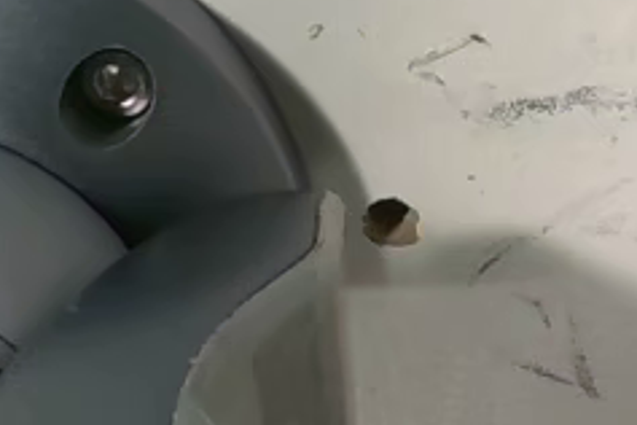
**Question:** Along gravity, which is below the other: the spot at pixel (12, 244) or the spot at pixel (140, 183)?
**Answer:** the spot at pixel (140, 183)

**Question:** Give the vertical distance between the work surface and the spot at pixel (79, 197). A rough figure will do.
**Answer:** 23 mm

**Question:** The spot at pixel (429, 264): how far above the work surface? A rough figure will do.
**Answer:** 0 mm

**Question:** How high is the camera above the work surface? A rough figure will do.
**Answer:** 141 mm

